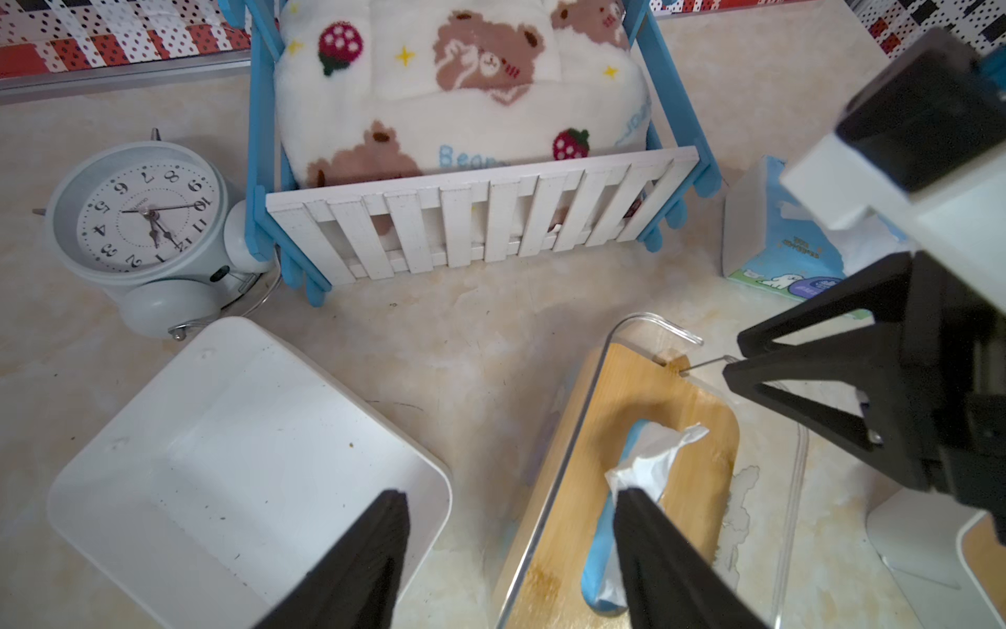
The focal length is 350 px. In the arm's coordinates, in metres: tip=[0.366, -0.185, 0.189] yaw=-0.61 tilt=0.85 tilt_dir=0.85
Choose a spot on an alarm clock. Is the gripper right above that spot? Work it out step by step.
Alarm clock: at (144, 228)
Spot straight below the gripper: (477, 478)
Gap right in the image: about -0.233 m
Gap up in the image: about 0.148 m
Image right, in the arm's axes = (cos(yaw), sin(yaw)) = (cos(-0.61), sin(-0.61)) = (0.820, -0.573)
Image up, in the arm's axes = (-sin(yaw), cos(yaw)) = (0.573, 0.820)
Move = gap right * image right + gap up * image up = -0.233 * (0.820, -0.573) + 0.148 * (0.573, 0.820) = (-0.106, 0.255) m
Target = tip + move = (0.366, -0.185) + (-0.106, 0.255) = (0.260, 0.070) m
Length of the move = sqrt((-0.106)^2 + 0.255^2) = 0.276 m
Lined up (within 0.02 m)? 0.276 >= 0.02, so no
